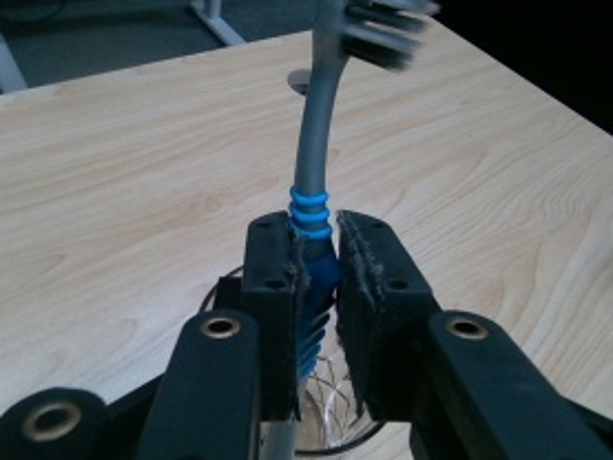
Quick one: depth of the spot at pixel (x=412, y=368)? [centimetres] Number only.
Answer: 8.0
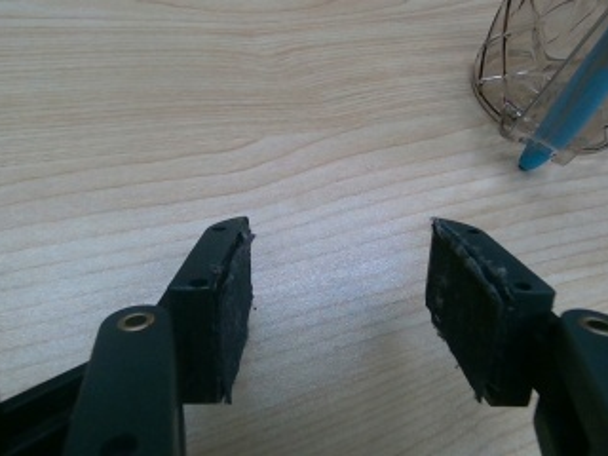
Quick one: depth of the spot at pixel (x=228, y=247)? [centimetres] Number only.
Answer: 8.5
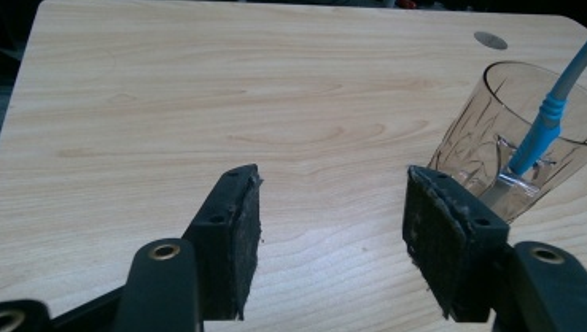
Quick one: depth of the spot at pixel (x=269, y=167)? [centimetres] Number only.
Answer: 26.1
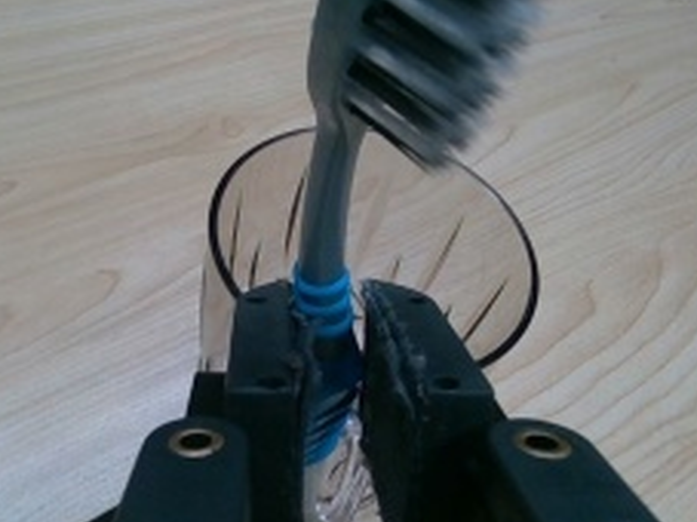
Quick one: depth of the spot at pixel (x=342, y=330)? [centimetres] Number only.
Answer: 10.3
